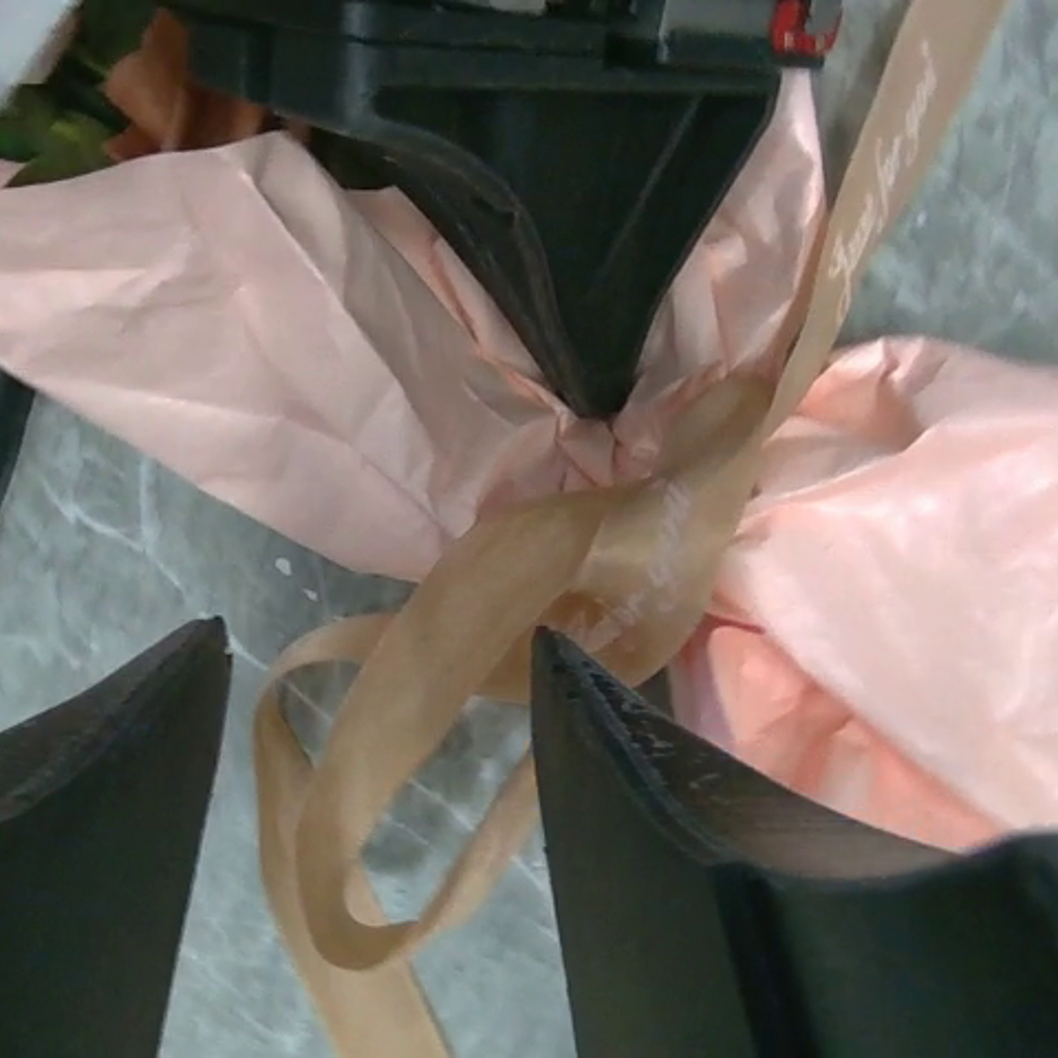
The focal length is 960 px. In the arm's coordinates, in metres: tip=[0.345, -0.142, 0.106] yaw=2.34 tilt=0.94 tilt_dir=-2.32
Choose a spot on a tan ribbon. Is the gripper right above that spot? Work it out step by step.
Tan ribbon: pixel (591, 563)
Going straight down, the gripper lands at: (402, 631)
Gap right in the image ≈ 0.037 m
Gap up in the image ≈ 0.014 m
Image right, in the arm's axes = (cos(yaw), sin(yaw)) = (cos(2.34), sin(2.34)) = (-0.696, 0.718)
Image up, in the arm's axes = (-sin(yaw), cos(yaw)) = (-0.718, -0.696)
Move = gap right × image right + gap up × image up = 0.037 × (-0.696, 0.718) + 0.014 × (-0.718, -0.696) = (-0.036, 0.017) m
Target = tip + move = (0.345, -0.142) + (-0.036, 0.017) = (0.309, -0.125) m
Distance to move = √((-0.036)² + 0.017²) = 0.040 m
Lined up (within 0.02 m)? 0.040 ≥ 0.02, so no
